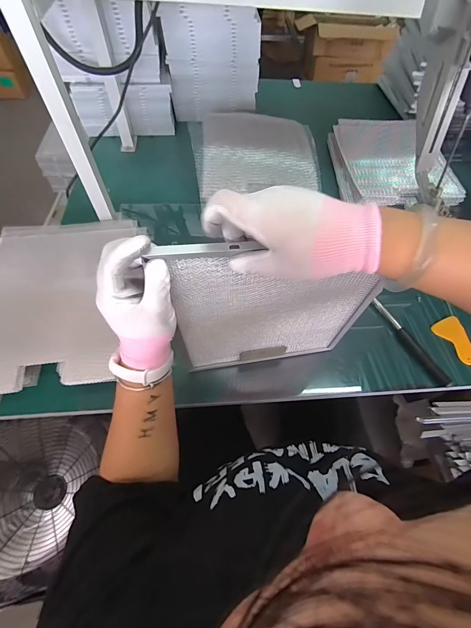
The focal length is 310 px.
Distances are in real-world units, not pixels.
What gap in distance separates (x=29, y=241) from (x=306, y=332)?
1.905 ft

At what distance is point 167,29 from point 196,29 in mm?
75

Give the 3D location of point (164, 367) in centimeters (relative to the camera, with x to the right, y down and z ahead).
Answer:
(-8.1, 6.1, 37.2)

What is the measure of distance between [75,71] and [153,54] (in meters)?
0.192

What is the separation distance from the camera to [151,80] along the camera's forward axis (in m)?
0.798

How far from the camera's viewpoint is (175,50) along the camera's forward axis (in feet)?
2.615

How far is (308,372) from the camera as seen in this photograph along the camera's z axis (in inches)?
54.02

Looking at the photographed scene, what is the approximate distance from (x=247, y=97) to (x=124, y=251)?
896mm

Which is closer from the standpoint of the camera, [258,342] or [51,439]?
[258,342]

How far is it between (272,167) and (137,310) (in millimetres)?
601

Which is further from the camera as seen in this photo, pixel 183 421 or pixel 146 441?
pixel 183 421

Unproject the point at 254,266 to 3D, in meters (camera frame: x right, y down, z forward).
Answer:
(0.019, -0.045, 0.286)

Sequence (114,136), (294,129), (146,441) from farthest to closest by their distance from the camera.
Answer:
(114,136) → (294,129) → (146,441)

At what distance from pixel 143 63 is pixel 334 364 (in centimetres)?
123.0

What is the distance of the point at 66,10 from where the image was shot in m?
0.665

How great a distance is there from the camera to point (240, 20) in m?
0.745

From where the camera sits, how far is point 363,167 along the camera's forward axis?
0.796 m

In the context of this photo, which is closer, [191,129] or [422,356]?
[422,356]

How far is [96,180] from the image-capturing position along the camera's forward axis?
0.631 m

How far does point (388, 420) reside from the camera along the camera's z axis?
46.40 inches

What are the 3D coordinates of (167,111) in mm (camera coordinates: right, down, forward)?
(-189, -580, 864)

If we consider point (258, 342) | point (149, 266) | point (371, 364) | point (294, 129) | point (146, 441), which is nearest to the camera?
point (149, 266)

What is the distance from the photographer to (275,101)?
3.781ft
